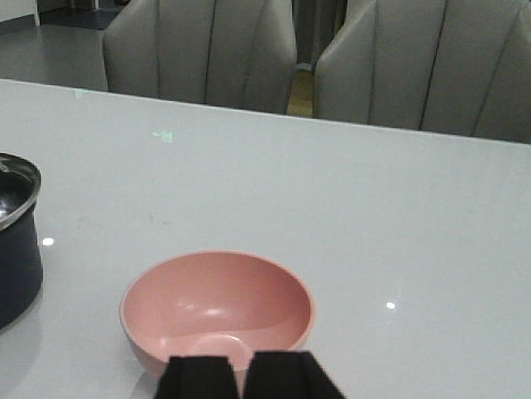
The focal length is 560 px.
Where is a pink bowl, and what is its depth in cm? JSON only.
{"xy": [212, 304], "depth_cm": 44.3}
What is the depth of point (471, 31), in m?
1.115
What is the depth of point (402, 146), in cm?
79.5
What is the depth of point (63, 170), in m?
0.708
